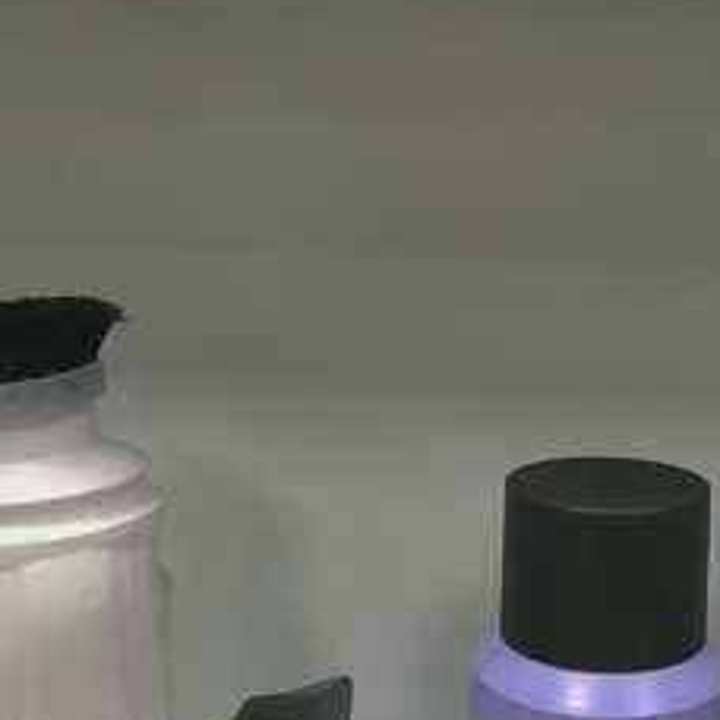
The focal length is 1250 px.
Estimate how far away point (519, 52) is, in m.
0.232
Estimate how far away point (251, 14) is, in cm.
23.3
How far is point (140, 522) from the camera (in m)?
0.202
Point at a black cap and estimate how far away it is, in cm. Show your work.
Position in the image: (604, 570)
Endpoints: (503, 565), (705, 565)
Size in the image = 705 - 503 = 202 px
True size: about 3.2 cm
Depth = focal length * true size / size in the image = 1250 * 3.2 / 202 = 19.8 cm
